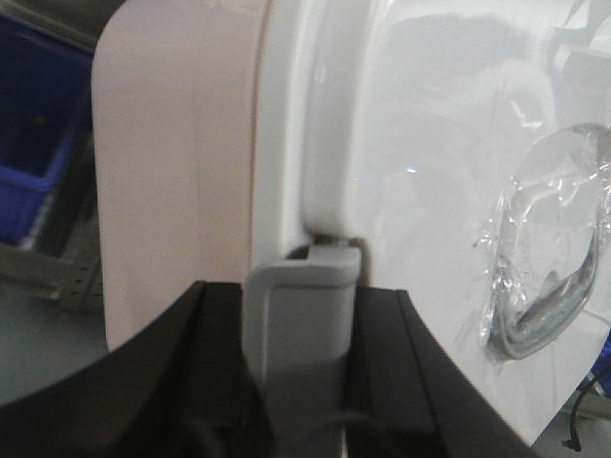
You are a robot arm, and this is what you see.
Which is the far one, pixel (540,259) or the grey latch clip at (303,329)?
Pixel (540,259).
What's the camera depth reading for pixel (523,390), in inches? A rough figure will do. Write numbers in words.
Ten inches.
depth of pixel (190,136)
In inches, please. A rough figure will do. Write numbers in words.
Five inches.
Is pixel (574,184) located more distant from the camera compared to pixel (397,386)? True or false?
True.
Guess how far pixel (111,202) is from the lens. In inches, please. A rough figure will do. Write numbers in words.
Six inches.
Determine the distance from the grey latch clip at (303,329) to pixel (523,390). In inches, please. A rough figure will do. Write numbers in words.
Eight inches.
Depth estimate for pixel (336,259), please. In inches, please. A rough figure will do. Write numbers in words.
Four inches.
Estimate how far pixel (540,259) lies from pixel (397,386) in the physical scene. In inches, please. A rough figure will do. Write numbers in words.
Seven inches.
